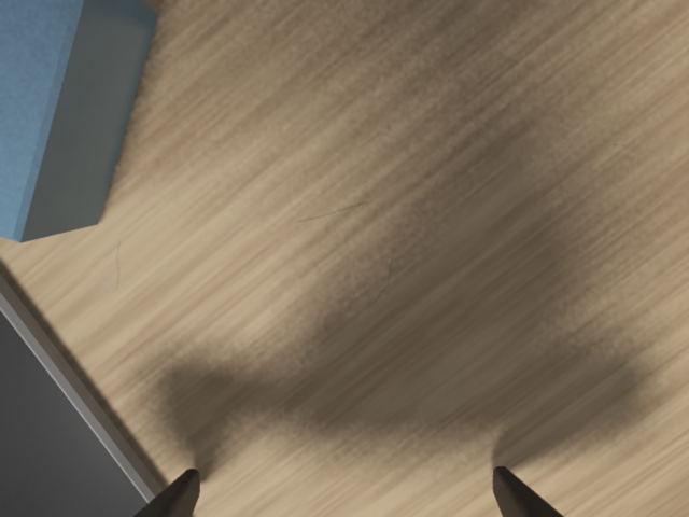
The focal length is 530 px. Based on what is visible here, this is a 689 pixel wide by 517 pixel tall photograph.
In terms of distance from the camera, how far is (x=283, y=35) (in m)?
0.140

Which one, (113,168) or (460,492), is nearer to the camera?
(113,168)

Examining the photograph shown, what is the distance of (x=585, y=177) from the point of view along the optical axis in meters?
0.148

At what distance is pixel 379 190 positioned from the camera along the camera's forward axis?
14.7cm

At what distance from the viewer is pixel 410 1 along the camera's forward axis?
13.9 cm

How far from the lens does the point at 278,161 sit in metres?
0.145

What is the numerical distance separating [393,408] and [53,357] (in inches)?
3.88

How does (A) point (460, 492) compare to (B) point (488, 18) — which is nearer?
(B) point (488, 18)

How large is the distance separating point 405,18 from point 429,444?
0.122 metres

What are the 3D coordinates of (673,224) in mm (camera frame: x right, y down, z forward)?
(94, -10, 151)

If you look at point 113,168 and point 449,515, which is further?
point 449,515

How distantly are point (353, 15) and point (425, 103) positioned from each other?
3.0cm

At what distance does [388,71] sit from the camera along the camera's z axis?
142 mm

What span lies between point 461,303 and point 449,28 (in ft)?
0.248

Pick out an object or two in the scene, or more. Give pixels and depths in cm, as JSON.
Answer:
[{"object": "phone", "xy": [57, 433], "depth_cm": 14.8}, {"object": "block", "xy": [65, 108], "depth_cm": 10.8}]

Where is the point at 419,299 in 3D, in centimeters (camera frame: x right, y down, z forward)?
(2.2, 1.2, 15.3)

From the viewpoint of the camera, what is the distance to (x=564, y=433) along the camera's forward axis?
0.528ft

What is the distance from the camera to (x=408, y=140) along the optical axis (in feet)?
0.476
